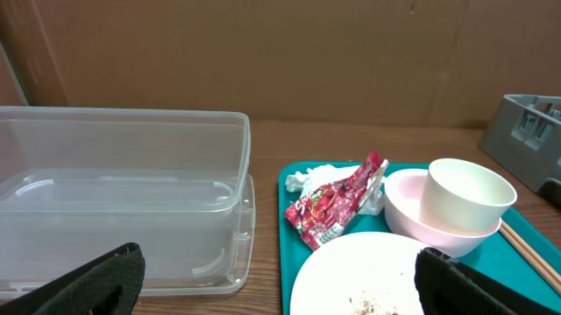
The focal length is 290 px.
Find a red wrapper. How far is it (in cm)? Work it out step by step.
Pixel: (320, 214)
Edges: (330, 183), (352, 217)
Size in pixels = √((352 − 330)² + (217 − 183)²) = 40 px
Actual size ≈ 4.7 cm
Distance from the camera = focal length × actual size / size in pixels = 290 × 4.7 / 40 = 34.1 cm
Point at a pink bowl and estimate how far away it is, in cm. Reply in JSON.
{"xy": [404, 185], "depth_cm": 36.1}
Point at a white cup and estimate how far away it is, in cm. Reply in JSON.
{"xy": [465, 209], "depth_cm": 26.0}
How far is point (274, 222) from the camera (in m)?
0.345
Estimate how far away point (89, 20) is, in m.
0.527
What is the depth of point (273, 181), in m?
0.420
